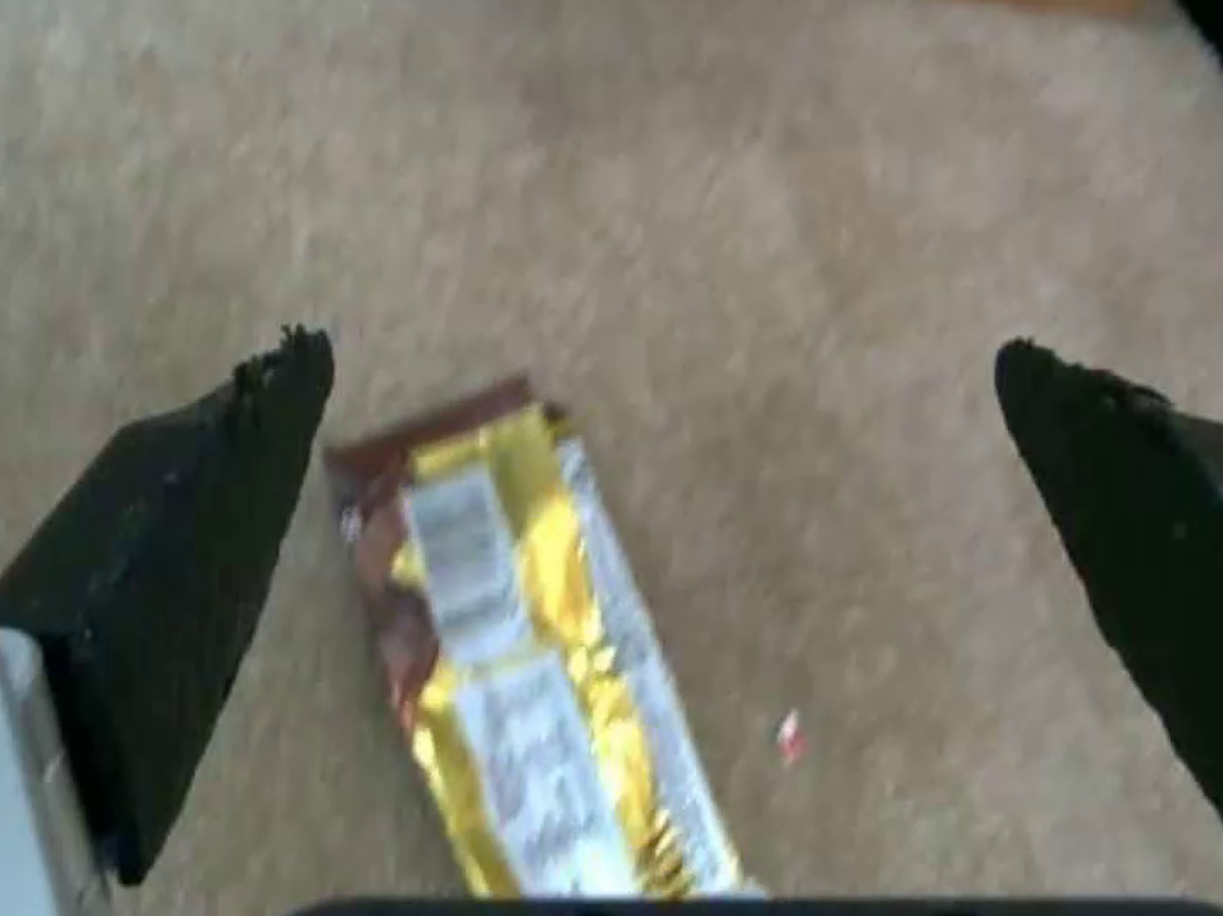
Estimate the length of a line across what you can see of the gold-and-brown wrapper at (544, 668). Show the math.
Real size ≈ 6.7 cm
Opposite edges: (402, 725), (652, 626)
Apparent size = √((652 - 402)² + (725 - 626)²) = 269 px
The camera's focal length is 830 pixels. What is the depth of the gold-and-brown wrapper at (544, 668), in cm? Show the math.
Distance from the camera = focal length · real size / apparent size = 830 · 6.7 / 269 = 20.7 cm
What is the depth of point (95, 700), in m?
0.07
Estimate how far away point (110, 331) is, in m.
0.22
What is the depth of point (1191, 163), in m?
0.48
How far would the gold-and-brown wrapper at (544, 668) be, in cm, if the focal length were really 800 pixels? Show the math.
Distance from the camera = focal length · real size / apparent size = 800 · 6.7 / 269 = 19.9 cm
